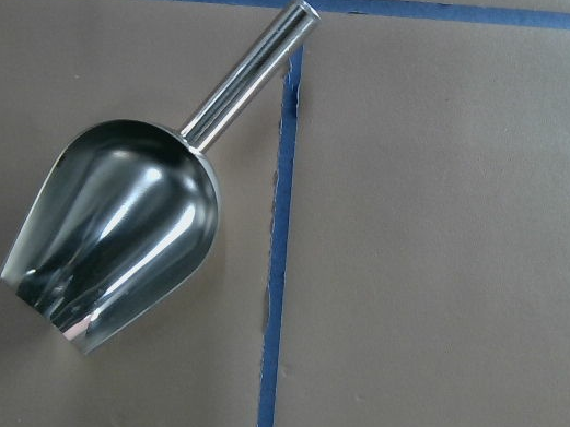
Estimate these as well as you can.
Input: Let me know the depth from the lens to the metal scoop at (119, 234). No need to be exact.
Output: About 285 mm
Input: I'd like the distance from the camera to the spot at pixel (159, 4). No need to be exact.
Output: About 307 mm
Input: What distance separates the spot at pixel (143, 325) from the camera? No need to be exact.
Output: About 319 mm
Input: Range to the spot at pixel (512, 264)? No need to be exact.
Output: About 319 mm
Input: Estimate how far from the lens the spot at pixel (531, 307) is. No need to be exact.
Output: About 320 mm
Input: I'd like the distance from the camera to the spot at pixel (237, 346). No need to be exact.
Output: About 320 mm
